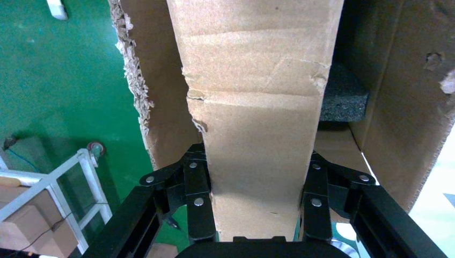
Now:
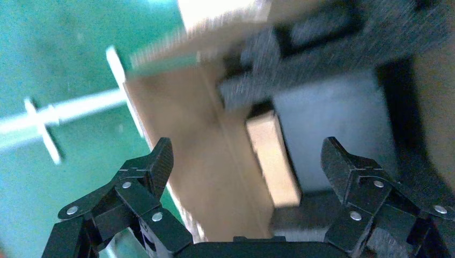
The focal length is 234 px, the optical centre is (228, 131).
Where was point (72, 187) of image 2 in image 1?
out of view
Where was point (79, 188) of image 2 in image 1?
out of view
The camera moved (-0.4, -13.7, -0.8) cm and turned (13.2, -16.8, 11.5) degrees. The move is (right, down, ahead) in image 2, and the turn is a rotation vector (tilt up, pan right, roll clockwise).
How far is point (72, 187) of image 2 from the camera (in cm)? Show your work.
Same point in image 1: out of view, so can't triangulate
Depth by eye: about 199.6 cm
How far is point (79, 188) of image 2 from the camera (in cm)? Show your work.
Same point in image 1: out of view, so can't triangulate
Depth by eye: about 196.5 cm
